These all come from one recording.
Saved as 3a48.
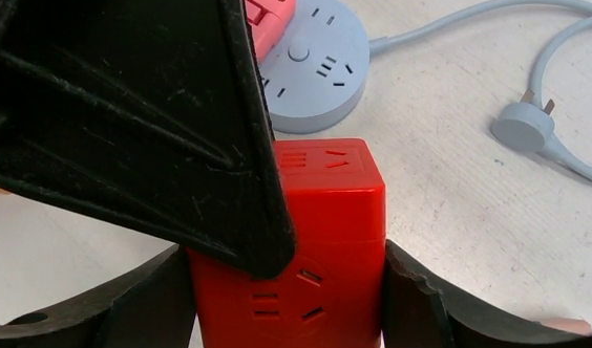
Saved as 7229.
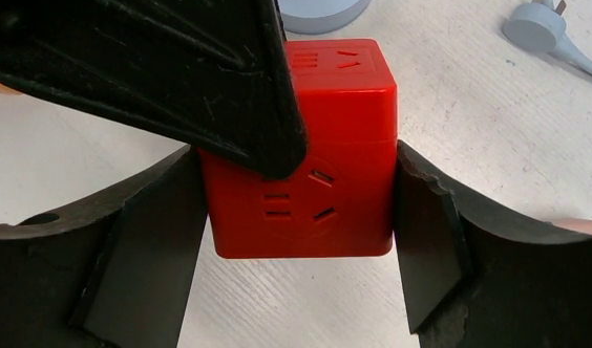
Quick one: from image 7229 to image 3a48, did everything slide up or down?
Down.
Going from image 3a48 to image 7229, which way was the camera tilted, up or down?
Down.
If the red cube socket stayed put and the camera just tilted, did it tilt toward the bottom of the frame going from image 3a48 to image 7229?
Yes.
